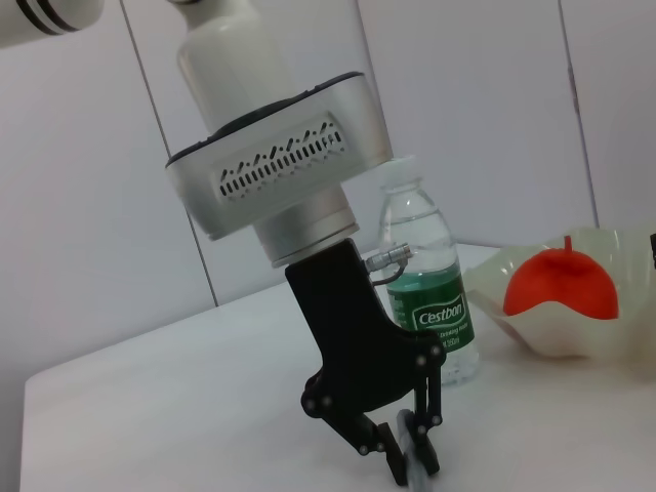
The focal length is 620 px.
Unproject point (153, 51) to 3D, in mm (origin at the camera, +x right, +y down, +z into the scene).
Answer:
(-243, -261, 836)

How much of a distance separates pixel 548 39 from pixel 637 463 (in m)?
0.457

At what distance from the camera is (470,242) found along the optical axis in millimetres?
888

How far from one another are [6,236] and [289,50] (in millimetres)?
459

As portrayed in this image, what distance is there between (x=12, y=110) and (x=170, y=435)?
494 millimetres

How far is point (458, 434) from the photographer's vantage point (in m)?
0.406

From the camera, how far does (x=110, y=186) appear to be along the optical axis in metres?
0.836

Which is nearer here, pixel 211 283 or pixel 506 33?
pixel 506 33

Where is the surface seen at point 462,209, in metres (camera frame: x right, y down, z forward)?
(0.181, -0.054, 0.881)

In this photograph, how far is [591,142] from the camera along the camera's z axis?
64.2cm

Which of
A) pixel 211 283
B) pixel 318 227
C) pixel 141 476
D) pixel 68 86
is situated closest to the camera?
pixel 318 227

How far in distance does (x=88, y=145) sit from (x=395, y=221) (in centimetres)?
52.4

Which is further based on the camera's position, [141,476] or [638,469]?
[141,476]

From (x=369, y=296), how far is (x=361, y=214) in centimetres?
67.5

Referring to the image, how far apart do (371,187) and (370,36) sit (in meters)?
0.228

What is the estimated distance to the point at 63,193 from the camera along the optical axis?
2.670ft

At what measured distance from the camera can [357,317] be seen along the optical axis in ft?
1.077

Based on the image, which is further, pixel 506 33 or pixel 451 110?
pixel 451 110

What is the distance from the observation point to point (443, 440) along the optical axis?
40.3 centimetres

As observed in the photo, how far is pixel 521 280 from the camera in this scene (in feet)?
1.627

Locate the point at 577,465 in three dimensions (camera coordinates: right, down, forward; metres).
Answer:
(0.133, 0.120, 0.344)

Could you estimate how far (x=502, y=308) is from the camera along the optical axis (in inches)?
20.02

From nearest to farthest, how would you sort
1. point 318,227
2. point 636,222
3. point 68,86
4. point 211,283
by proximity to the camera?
point 318,227 → point 636,222 → point 68,86 → point 211,283
